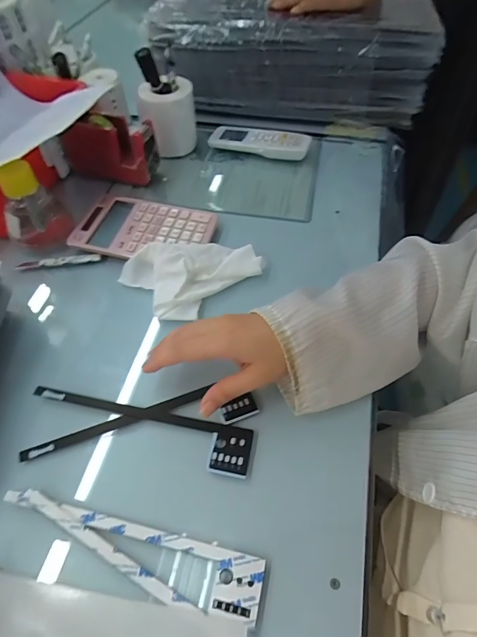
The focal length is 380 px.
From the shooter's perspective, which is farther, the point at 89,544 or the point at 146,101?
the point at 146,101

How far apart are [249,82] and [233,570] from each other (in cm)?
68.0

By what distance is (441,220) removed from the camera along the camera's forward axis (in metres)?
1.403

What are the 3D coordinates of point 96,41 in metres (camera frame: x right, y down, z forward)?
(-0.404, -0.785, 1.108)

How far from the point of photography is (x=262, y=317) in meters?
0.335

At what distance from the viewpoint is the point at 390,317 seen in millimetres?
348

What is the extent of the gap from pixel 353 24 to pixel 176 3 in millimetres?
284

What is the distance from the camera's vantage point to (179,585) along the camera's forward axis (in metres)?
0.284

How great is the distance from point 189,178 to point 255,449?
434 mm

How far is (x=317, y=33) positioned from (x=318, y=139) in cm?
14.4

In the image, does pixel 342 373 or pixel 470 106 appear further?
pixel 470 106

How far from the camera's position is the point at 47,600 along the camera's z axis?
0.278m

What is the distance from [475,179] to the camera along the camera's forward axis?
1293mm

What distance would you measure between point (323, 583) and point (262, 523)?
62 mm

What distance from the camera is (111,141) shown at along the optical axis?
0.540 m

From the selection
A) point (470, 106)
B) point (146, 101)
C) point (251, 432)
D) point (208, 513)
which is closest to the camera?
point (208, 513)

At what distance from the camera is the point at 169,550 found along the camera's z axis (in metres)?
0.299

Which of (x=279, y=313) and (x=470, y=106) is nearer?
(x=279, y=313)

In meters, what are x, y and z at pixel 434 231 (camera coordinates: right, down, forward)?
(0.714, -0.314, 1.426)

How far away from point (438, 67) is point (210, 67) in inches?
13.84

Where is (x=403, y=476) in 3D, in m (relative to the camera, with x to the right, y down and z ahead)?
(0.160, 0.153, 0.369)

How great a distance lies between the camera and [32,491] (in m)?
0.321

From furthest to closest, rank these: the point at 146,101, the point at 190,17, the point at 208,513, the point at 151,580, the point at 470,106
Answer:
the point at 470,106
the point at 190,17
the point at 146,101
the point at 208,513
the point at 151,580
